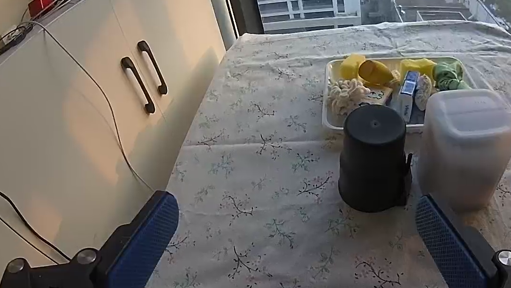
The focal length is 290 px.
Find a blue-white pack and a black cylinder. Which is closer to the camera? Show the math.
Blue-white pack: at (408, 95), depth ≈ 42.2 cm
Black cylinder: at (374, 163), depth ≈ 29.7 cm
Comparison: 29.7 < 42.2
Closer to the camera: black cylinder
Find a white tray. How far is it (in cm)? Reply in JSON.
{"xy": [329, 113], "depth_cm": 45.6}
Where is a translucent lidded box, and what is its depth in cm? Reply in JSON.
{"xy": [466, 146], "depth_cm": 25.8}
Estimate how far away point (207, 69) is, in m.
0.79
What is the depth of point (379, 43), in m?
0.65
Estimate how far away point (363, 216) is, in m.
0.34
